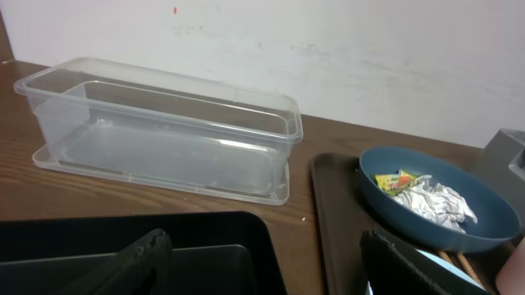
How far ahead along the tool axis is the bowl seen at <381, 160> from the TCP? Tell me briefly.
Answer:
Still 0.31 metres.
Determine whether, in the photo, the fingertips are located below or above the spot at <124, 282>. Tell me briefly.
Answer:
In the photo, the fingertips are above the spot at <124, 282>.
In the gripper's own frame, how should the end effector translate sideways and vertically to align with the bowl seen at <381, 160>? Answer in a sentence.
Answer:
It's 0.19 metres right and 0.13 metres down in the gripper's frame.
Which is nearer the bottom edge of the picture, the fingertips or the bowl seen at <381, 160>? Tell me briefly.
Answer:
The fingertips are nearer the bottom of the picture than the bowl seen at <381, 160>.
